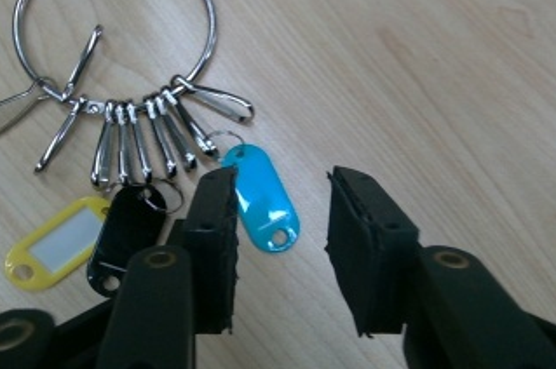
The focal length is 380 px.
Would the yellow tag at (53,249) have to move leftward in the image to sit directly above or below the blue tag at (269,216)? no
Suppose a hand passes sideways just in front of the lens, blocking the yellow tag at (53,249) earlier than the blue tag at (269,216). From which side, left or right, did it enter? left
